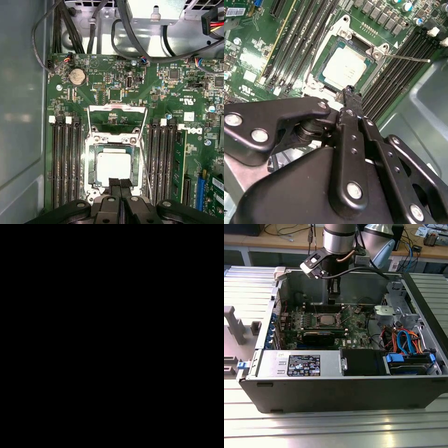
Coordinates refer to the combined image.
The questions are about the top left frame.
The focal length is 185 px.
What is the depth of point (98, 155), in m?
0.233
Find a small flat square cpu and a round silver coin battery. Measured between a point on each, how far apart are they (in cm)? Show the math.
Small flat square cpu: pixel (115, 169), depth: about 23.3 cm
Round silver coin battery: pixel (77, 75), depth: about 23.1 cm
Offset across the image: about 12.7 cm
Depth offset = 23.3 - 23.1 = 0.2 cm
Distance = sqrt(offset across the image^2 + depth offset^2) = sqrt(12.7^2 + 0.2^2) = 12.7 cm
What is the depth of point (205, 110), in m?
0.236
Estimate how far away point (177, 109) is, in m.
0.237
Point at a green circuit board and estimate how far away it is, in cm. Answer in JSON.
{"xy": [113, 74], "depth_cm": 23.6}
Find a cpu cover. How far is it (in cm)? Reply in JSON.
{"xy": [117, 106], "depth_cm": 23.7}
